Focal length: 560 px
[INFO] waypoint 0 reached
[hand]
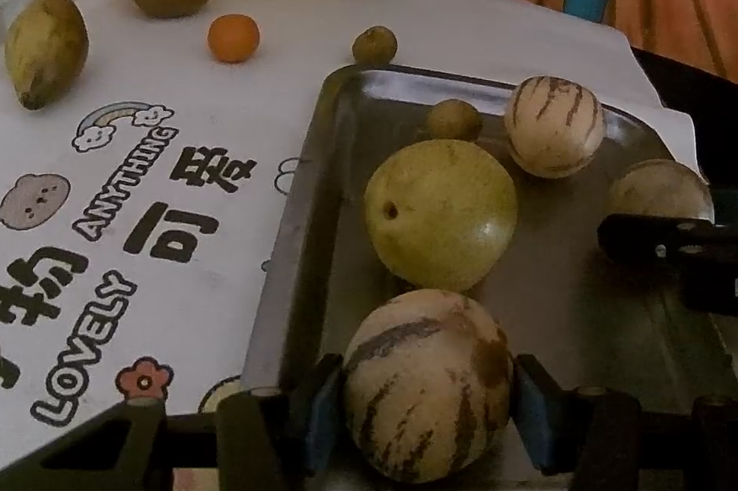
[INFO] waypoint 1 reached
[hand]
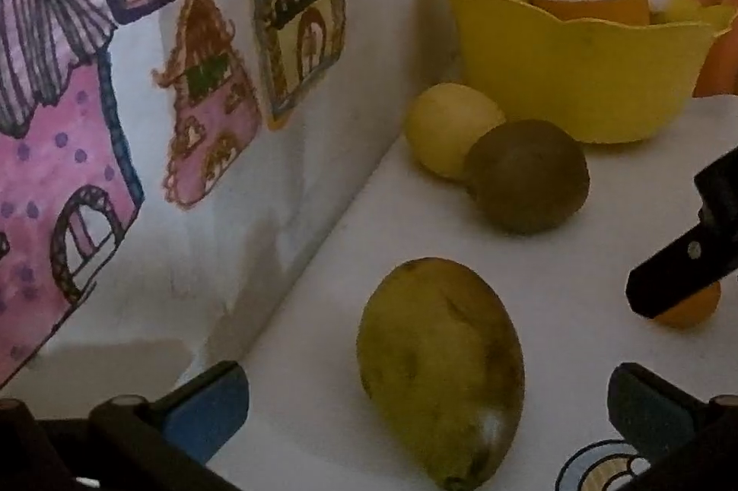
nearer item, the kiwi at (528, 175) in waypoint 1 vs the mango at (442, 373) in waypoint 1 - The mango.
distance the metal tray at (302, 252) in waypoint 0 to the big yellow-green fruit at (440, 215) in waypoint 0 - 0.053 m.
